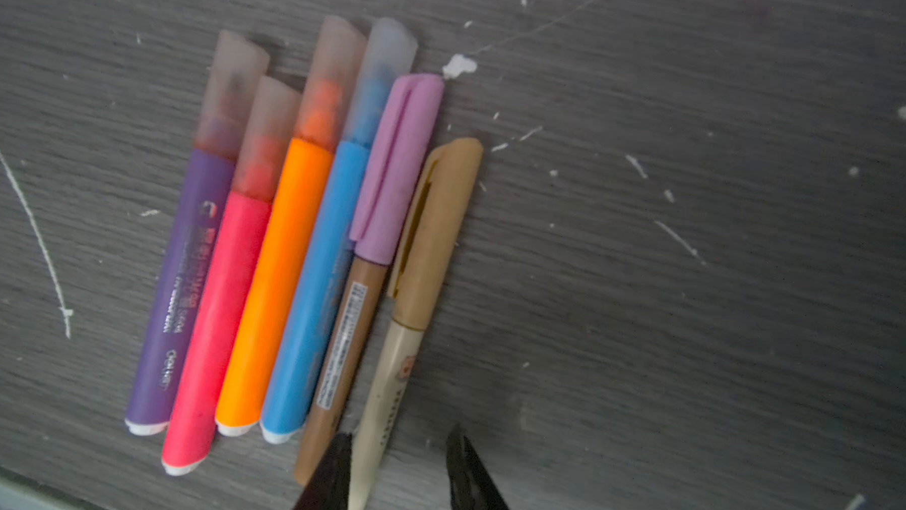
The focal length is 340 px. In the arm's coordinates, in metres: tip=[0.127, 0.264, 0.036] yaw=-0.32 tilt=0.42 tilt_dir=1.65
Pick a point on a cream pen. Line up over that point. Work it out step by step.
Cream pen: pixel (384, 401)
Spot straight below the gripper: (413, 399)
Error right in the image ≈ -0.008 m
Error up in the image ≈ 0.005 m
Image right, in the arm's axes = (cos(yaw), sin(yaw)) = (cos(-0.32), sin(-0.32)) = (0.949, -0.315)
Image up, in the arm's axes = (-sin(yaw), cos(yaw)) = (0.315, 0.949)
Move = error right * image right + error up * image up = -0.008 * (0.949, -0.315) + 0.005 * (0.315, 0.949) = (-0.006, 0.007) m
Goal = tip + move = (0.127, 0.264) + (-0.006, 0.007) = (0.121, 0.271) m
Distance to move = sqrt((-0.006)^2 + 0.007^2) = 0.009 m
Already lined up (within 0.02 m)? 0.009 < 0.02, so yes
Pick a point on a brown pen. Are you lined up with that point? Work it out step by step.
Brown pen: pixel (342, 348)
Spot straight below the gripper: (413, 399)
Error right in the image ≈ -0.021 m
Error up in the image ≈ 0.020 m
Image right, in the arm's axes = (cos(yaw), sin(yaw)) = (cos(-0.32), sin(-0.32)) = (0.949, -0.315)
Image up, in the arm's axes = (-sin(yaw), cos(yaw)) = (0.315, 0.949)
Move = error right * image right + error up * image up = -0.021 * (0.949, -0.315) + 0.020 * (0.315, 0.949) = (-0.014, 0.026) m
Goal = tip + move = (0.127, 0.264) + (-0.014, 0.026) = (0.113, 0.290) m
Distance to move = sqrt((-0.014)^2 + 0.026^2) = 0.030 m
Lined up (within 0.02 m)? 0.030 >= 0.02, so no
